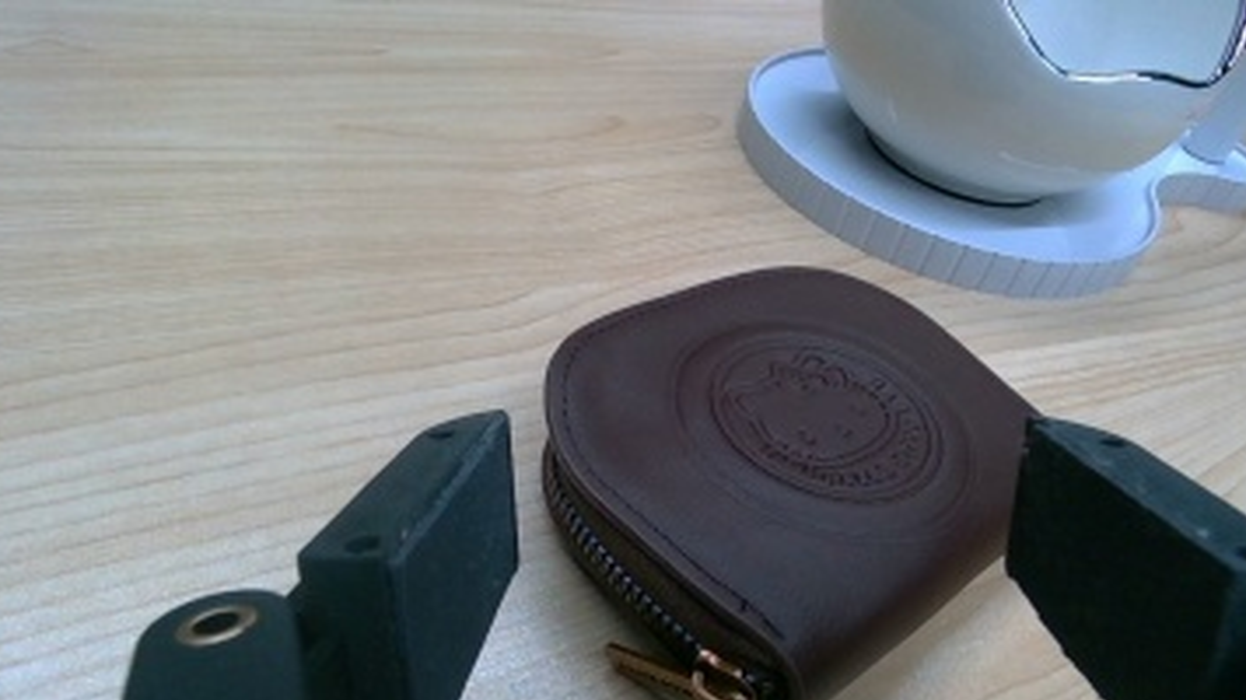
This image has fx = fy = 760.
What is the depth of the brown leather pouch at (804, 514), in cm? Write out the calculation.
Real span ≈ 8.7 cm
Edges: (634, 306), (905, 636)
Span in the image = √((905 - 634)² + (636 - 306)²) = 427 px
Depth = focal length × real span / span in the image = 760 × 8.7 / 427 = 15.5 cm
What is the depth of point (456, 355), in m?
0.19
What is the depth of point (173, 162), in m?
0.22
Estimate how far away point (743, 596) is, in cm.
12.0
